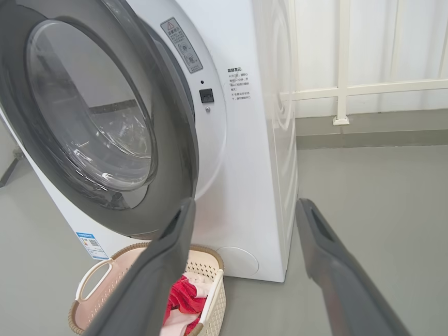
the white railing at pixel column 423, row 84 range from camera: 1.091 m
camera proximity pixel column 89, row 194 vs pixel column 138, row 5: pixel column 138, row 5
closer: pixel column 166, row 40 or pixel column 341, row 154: pixel column 166, row 40
